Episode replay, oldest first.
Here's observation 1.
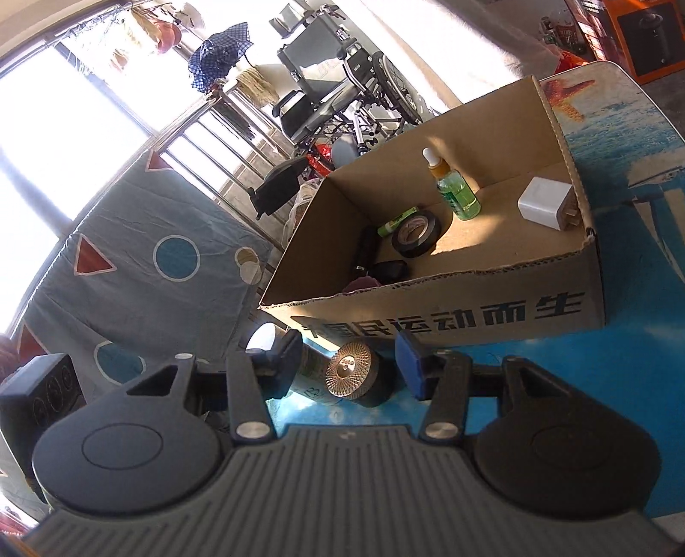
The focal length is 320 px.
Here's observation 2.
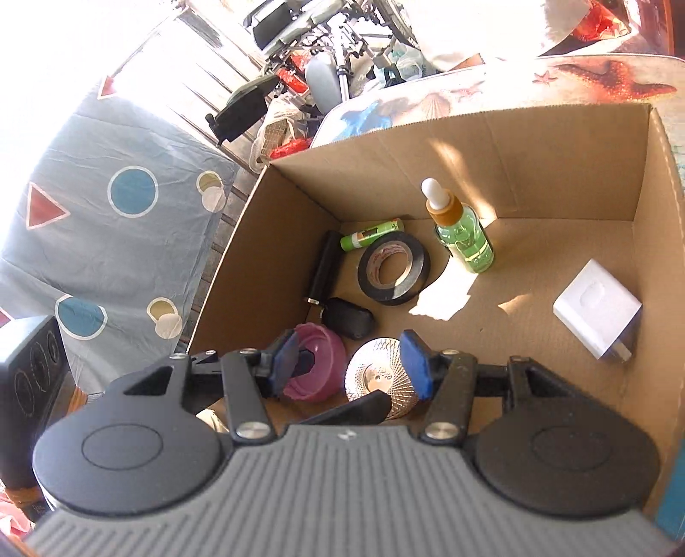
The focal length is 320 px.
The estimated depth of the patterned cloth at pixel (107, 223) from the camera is 99.9 cm.
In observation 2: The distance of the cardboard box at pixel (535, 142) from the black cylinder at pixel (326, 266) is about 23.3 cm.
